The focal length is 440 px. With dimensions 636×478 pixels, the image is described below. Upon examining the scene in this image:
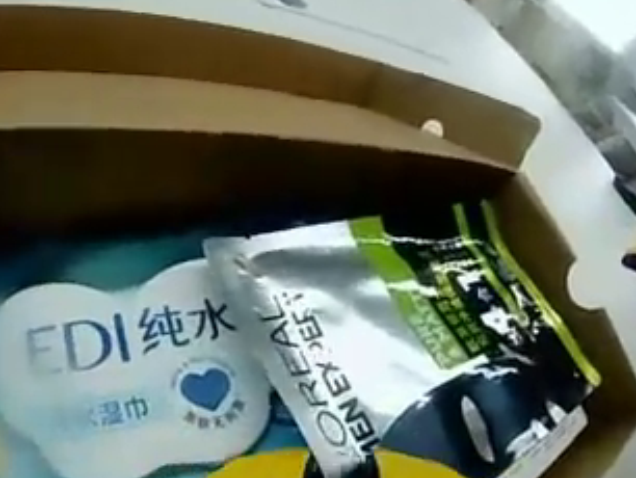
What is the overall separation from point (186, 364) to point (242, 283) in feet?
0.111

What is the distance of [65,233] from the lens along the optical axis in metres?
0.136

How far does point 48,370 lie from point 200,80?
0.675 ft

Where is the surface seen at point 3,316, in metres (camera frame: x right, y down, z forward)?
(-0.107, 0.025, 0.118)

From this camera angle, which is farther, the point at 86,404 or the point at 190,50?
the point at 190,50

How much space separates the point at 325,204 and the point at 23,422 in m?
0.141

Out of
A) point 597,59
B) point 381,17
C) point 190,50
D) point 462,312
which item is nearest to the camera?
point 462,312

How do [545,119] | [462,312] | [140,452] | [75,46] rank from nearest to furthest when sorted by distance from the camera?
[140,452]
[462,312]
[75,46]
[545,119]

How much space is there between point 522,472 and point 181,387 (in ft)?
0.419

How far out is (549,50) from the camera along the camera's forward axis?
4.002 meters

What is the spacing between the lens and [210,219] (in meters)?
0.163

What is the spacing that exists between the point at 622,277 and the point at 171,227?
530mm

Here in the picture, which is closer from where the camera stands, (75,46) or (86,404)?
(86,404)

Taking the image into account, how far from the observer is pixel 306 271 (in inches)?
6.25

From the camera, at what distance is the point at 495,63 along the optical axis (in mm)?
720

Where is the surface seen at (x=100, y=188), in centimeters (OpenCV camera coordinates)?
(-7.0, -1.6, 12.8)

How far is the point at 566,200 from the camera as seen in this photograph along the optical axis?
0.483 m

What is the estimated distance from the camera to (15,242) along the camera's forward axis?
0.415 feet

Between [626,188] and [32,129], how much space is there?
0.869 metres

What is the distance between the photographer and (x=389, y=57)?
473 mm

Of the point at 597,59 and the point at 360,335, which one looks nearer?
the point at 360,335

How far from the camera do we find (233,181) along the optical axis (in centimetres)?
15.2

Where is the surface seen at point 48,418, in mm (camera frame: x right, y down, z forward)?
(-83, 54, 107)
